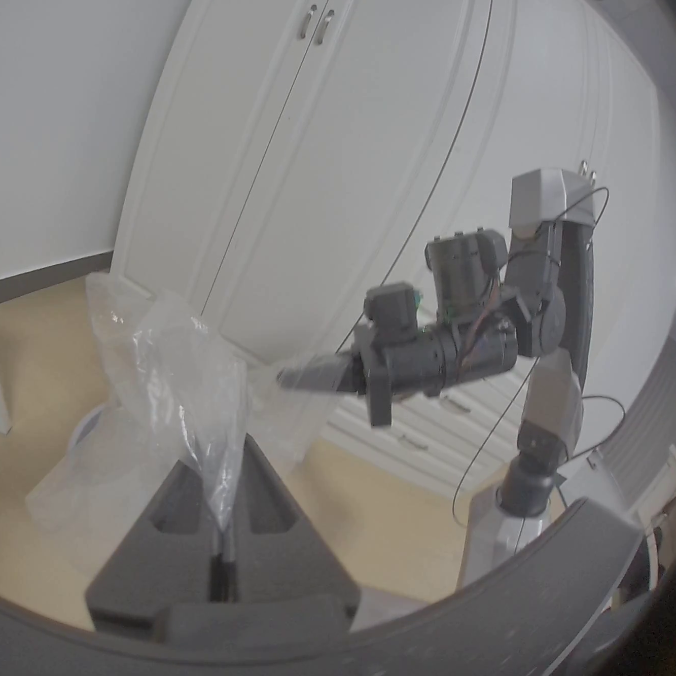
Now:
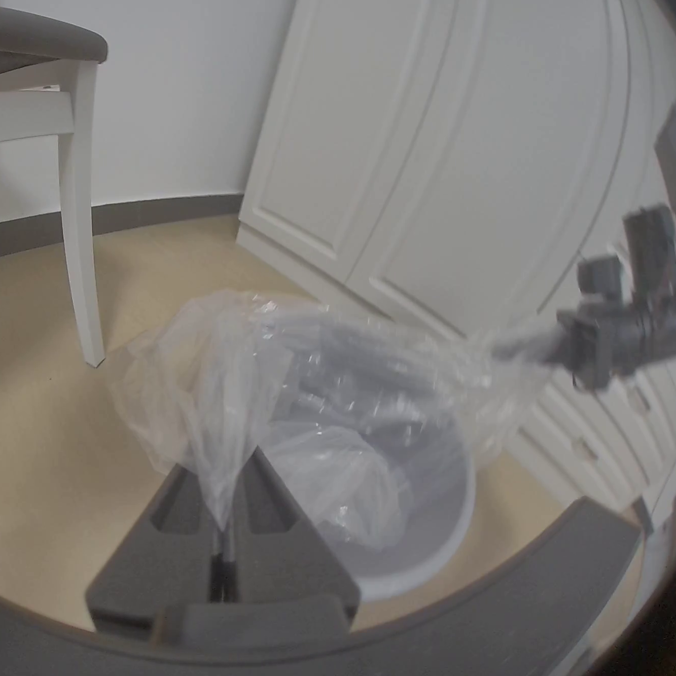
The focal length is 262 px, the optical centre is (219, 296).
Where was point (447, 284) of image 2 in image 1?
[265, 335]
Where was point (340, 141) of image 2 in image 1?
[181, 229]
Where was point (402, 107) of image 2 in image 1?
[227, 204]
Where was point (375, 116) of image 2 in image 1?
[207, 210]
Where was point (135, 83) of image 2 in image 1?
[12, 175]
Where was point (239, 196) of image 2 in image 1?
[109, 257]
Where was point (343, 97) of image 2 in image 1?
[184, 191]
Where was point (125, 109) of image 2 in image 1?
[3, 199]
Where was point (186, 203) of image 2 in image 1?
[64, 267]
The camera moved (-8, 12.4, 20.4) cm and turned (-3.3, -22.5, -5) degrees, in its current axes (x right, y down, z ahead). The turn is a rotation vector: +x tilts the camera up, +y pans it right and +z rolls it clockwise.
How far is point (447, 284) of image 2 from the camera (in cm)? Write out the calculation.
In image 1: (265, 335)
Lens distortion: too large to triangulate
Depth by eye: about 44.5 cm
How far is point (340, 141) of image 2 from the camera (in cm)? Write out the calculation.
In image 1: (181, 229)
Lens distortion: too large to triangulate
Depth by eye: about 52.6 cm
